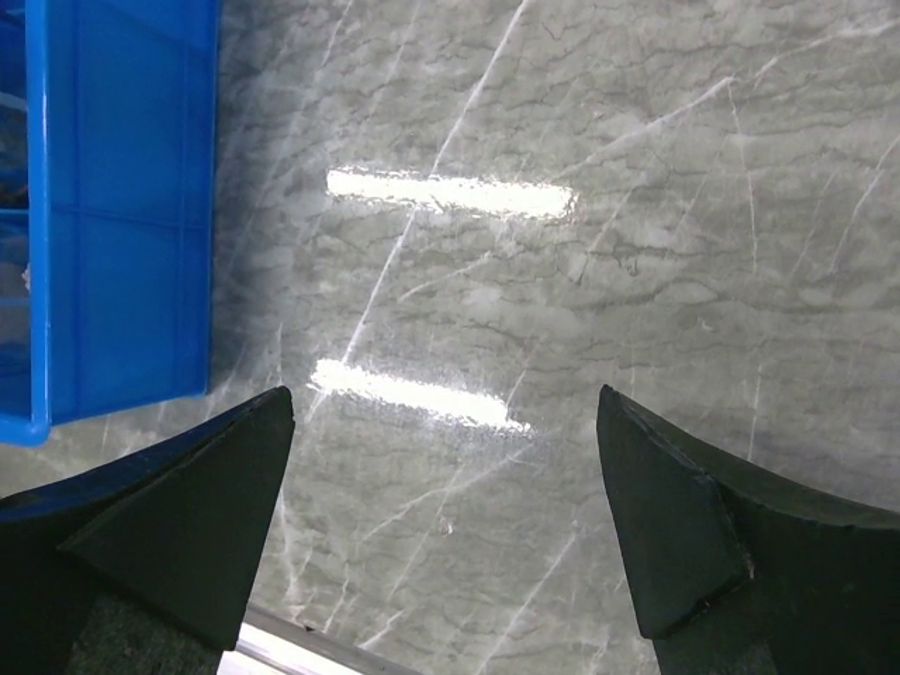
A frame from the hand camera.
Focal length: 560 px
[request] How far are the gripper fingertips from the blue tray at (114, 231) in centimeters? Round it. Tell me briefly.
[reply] Looks like 16 centimeters.
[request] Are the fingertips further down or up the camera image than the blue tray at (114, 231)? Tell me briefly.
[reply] In the camera image, the fingertips appear further down.
